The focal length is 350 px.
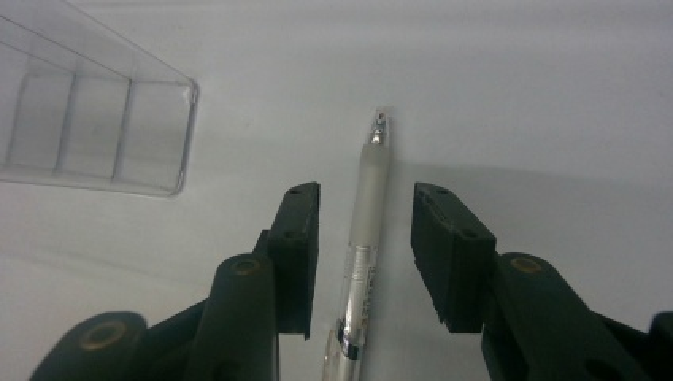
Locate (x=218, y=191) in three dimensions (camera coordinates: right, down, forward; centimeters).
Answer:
(-5.5, 0.0, 16.2)

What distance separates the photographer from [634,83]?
119mm

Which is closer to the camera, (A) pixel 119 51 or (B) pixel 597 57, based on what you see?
(B) pixel 597 57

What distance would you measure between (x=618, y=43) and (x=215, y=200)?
0.172 m

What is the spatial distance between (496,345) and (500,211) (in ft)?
0.234

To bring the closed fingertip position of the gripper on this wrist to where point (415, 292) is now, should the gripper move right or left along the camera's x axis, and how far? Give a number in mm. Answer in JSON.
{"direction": "right", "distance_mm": 22}

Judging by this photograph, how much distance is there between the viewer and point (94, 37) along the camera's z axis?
194 mm

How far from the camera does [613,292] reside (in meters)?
0.116

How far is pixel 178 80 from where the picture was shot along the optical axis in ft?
0.570

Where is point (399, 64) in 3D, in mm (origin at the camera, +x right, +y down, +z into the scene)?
(27, -53, 143)

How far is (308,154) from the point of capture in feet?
0.494

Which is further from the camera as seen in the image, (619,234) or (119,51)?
(119,51)

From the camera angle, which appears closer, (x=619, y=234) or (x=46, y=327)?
(x=619, y=234)

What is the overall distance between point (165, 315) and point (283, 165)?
92 millimetres

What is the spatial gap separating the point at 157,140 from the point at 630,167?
200 millimetres

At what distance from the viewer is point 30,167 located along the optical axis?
0.197 m

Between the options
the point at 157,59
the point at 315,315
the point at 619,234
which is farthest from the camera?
the point at 157,59

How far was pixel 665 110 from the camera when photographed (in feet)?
0.380

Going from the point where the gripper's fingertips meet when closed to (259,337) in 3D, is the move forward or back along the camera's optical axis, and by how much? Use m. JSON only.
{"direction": "back", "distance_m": 0.059}

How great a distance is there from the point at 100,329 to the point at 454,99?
131 mm

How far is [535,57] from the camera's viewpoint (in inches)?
5.05

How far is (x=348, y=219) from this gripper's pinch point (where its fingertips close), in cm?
3.1

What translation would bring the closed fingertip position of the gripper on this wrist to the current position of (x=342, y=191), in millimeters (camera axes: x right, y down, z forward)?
(-6, -8, 33)

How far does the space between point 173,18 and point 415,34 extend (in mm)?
125

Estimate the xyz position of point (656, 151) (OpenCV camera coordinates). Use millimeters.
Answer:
(109, -13, 116)

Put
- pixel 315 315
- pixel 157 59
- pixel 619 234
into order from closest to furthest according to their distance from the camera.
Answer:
1. pixel 619 234
2. pixel 315 315
3. pixel 157 59

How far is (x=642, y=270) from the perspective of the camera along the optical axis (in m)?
0.114
